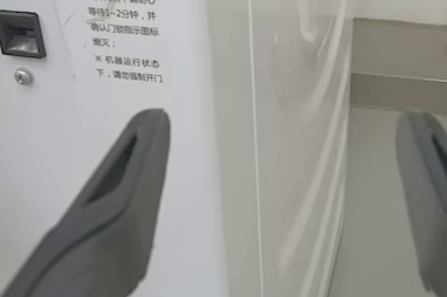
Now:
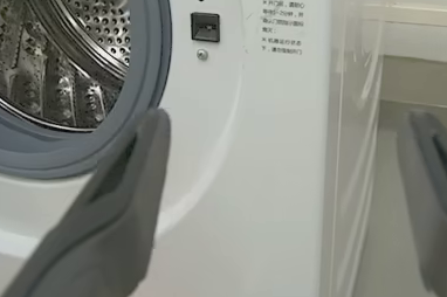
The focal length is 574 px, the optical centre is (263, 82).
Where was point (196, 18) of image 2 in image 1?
[3, 19]
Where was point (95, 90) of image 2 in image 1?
out of view
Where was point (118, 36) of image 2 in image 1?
hidden
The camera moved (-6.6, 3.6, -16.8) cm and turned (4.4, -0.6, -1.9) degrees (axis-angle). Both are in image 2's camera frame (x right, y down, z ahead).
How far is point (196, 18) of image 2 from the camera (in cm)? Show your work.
Match in image 1: (3, 19)
Lens distortion: small
Corrected for the turn = (3, 19) rotated by (-4.4, 0.6, 1.9) degrees = (13, 55)
Parallax in x = 13 − 196 = -183 px
Pixels from centre = 13 − 263 = -250 px
Depth = (focal length × move right − pixels from centre × move ahead) / parallax = (574 × (-6.6) − (-250) × (-16.8)) / (-183) = (-3788.4 − 4200) / (-183) = -7988.4 / (-183) = 43.7 cm
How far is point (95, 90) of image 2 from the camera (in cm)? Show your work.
Match in image 1: out of view, so can't triangulate
Estimated depth ≈ 86.7 cm
